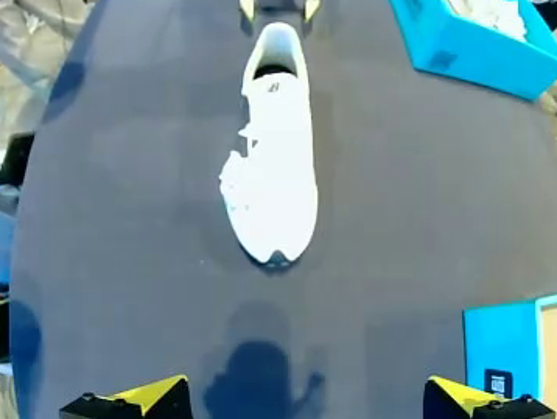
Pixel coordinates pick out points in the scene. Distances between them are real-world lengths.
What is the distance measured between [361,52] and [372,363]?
1.604ft

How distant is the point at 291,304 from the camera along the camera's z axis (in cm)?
36.8

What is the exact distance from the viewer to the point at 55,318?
345 millimetres

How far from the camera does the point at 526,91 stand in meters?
0.496

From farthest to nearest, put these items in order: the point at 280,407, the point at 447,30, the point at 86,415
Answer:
the point at 447,30
the point at 280,407
the point at 86,415

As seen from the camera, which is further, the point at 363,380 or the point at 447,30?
the point at 447,30

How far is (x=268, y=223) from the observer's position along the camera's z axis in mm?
349

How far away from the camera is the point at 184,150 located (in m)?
0.430

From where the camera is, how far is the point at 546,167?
468mm

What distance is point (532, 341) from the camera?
0.774 feet

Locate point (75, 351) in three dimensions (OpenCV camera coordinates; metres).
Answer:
(-0.267, 0.167, 0.333)

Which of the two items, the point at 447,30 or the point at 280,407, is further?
the point at 447,30

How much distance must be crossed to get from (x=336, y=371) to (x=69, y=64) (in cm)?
68.4

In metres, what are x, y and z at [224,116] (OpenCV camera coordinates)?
(-0.077, -0.134, 0.450)

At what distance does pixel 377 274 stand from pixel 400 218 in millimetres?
84

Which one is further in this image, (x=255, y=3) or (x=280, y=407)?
(x=255, y=3)

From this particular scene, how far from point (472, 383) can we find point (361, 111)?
415 millimetres

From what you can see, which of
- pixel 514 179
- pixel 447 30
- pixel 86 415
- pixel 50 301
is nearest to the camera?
pixel 86 415

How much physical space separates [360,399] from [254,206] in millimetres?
258

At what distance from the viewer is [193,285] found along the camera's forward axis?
1.216 feet

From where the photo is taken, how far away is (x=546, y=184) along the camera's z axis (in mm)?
455

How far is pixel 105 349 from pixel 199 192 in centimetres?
23.2

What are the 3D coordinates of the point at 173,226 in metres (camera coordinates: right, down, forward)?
(-0.131, 0.018, 0.394)
